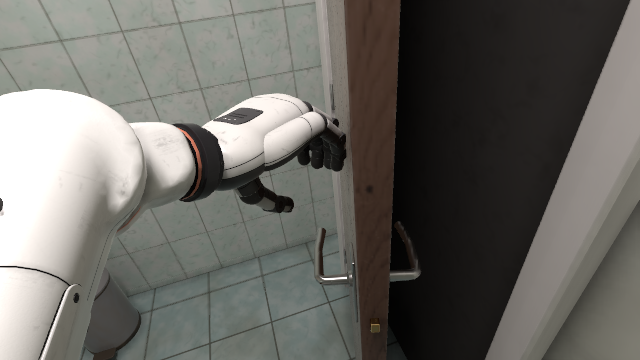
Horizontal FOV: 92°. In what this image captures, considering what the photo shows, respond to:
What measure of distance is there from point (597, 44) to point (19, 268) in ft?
1.779

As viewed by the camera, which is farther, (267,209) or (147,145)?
(267,209)

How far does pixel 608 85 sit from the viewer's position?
0.268 m

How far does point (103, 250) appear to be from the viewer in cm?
17.0

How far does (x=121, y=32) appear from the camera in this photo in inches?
44.43

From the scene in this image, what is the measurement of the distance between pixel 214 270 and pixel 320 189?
0.796m

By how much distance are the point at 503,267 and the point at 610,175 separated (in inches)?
15.50

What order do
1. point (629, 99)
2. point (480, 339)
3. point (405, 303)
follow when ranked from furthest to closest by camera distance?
point (405, 303)
point (480, 339)
point (629, 99)

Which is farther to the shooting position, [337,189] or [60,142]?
[337,189]

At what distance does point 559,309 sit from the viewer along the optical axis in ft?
1.572

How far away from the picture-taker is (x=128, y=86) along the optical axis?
1.224 metres

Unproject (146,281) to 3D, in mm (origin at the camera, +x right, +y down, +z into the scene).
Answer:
(-969, 567, 1749)

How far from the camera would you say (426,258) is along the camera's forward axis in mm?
929

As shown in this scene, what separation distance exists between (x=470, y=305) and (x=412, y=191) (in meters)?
0.324

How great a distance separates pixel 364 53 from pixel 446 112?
0.489 m

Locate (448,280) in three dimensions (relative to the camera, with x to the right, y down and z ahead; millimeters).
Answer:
(344, 269, 838)

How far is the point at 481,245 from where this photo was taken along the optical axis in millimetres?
668

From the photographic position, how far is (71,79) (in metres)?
1.157

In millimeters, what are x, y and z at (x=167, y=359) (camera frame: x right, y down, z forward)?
(-705, 830, 1448)

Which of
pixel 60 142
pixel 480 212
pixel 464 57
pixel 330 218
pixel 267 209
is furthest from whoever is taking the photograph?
pixel 330 218

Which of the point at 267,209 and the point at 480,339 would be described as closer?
the point at 267,209

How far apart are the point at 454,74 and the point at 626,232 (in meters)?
0.371

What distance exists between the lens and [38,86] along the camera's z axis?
113.8 cm
